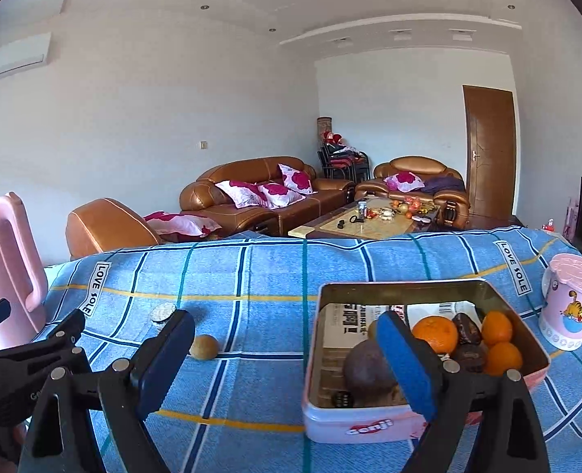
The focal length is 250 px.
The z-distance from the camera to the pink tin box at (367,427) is 117 mm.
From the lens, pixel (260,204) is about 2256 mm away.
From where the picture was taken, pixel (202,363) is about 210 mm away.
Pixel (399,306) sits 256 mm from the camera.
